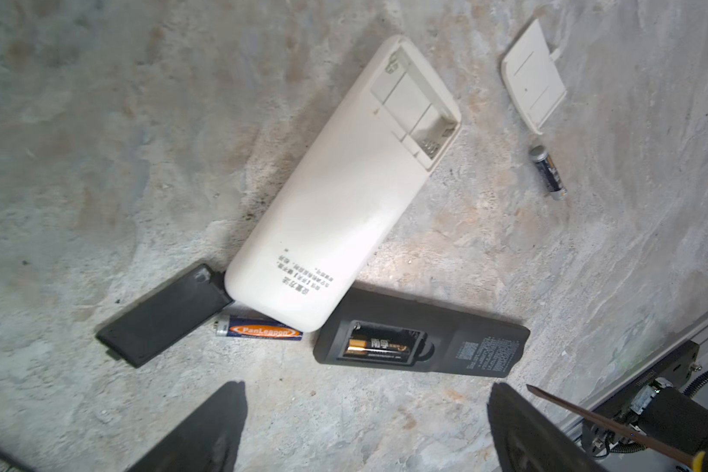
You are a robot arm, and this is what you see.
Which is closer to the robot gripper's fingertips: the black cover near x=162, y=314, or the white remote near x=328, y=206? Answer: The white remote
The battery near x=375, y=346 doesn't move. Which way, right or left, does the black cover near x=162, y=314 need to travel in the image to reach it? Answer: Right
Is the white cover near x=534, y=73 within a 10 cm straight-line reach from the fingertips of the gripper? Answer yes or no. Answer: No
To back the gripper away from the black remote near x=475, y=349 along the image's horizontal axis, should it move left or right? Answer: Left
